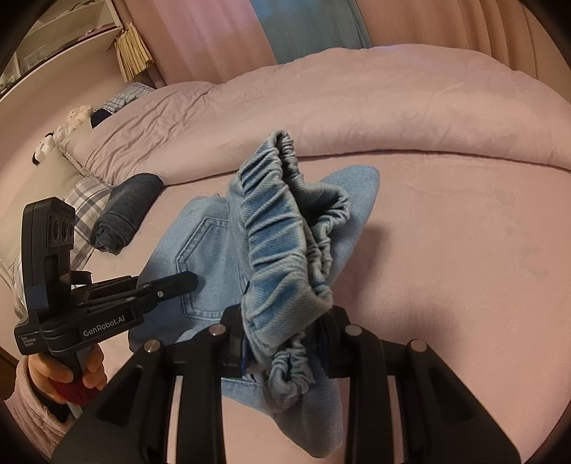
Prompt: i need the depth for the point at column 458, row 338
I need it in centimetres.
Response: 10.8 cm

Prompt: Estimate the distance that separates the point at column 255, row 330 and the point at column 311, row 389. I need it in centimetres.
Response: 4.1 cm

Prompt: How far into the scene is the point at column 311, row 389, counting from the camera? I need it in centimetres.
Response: 8.0 cm

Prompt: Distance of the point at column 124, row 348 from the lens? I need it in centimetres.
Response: 20.3 cm

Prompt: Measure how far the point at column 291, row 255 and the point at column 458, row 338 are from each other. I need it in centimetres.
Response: 14.5 cm

